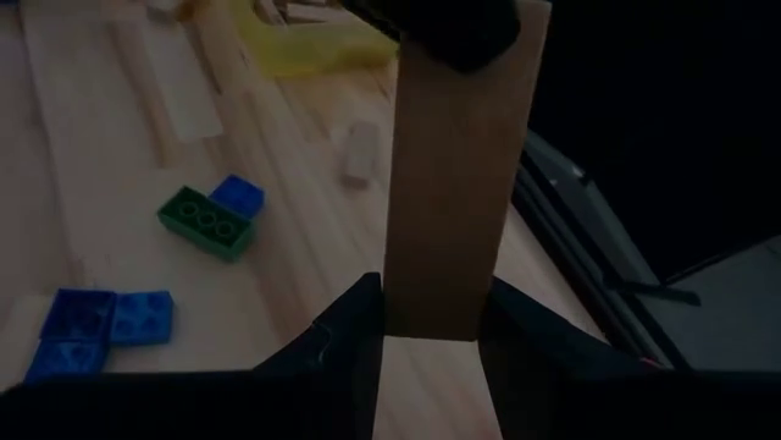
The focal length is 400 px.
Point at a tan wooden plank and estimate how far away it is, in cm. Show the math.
Pixel: (461, 111)
Edge pixels: (393, 153), (512, 177)
Size in the image = sqrt((512 - 393)**2 + (177 - 153)**2) = 121 px
Actual size ~ 2.6 cm
Distance from the camera = focal length * actual size / size in the image = 400 * 2.6 / 121 = 8.6 cm
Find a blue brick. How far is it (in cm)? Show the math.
Pixel: (144, 309)
Edge pixels: (141, 293), (141, 344)
Size in the image = 344 - 293 = 51 px
Actual size ~ 3.3 cm
Distance from the camera = focal length * actual size / size in the image = 400 * 3.3 / 51 = 25.9 cm
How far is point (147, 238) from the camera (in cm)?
30.9
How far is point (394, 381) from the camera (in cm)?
30.6
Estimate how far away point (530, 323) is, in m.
0.08
